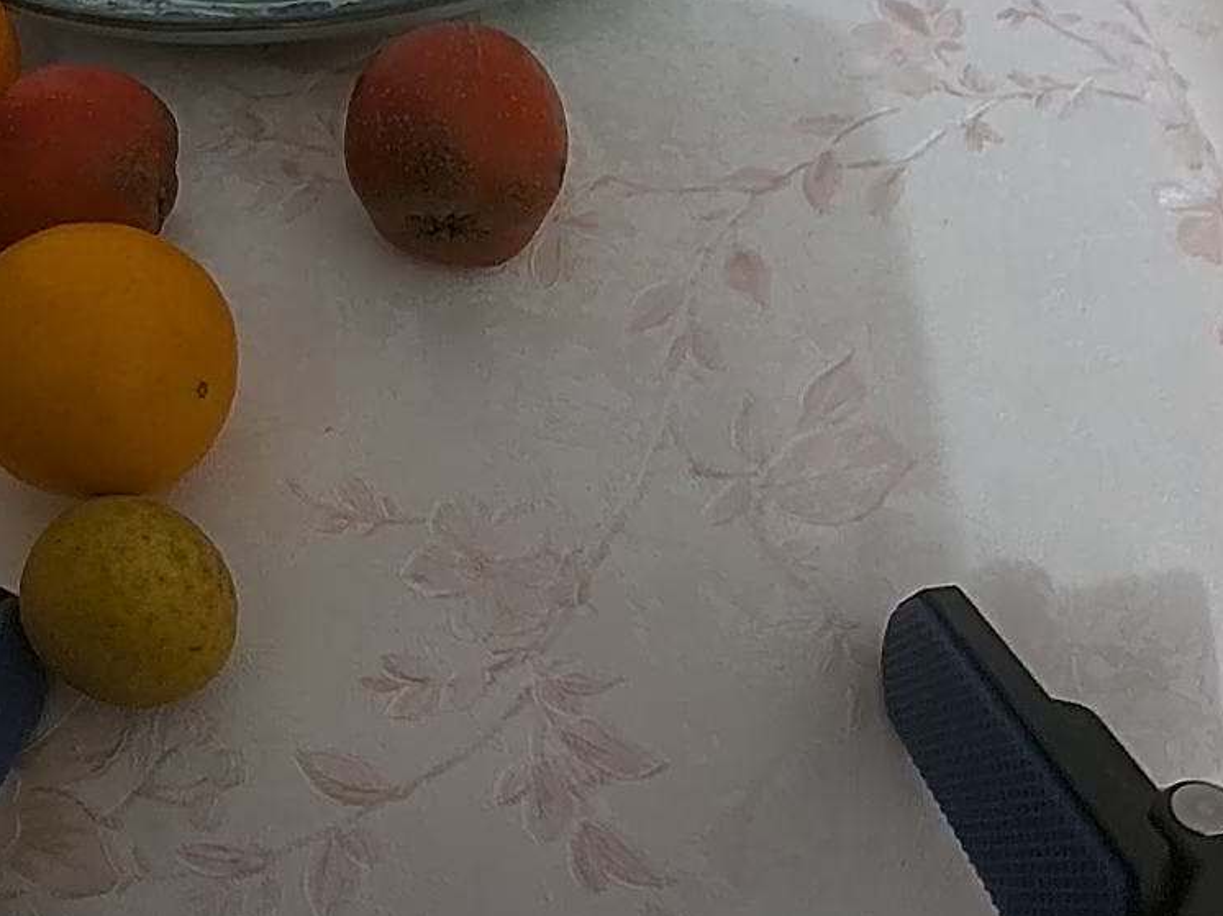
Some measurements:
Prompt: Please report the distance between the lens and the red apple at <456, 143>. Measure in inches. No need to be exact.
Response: About 5 in.

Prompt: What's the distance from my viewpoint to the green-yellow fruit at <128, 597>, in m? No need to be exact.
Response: About 0.10 m.

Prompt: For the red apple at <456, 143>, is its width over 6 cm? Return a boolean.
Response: False

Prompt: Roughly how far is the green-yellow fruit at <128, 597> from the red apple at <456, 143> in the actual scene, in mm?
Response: About 67 mm.

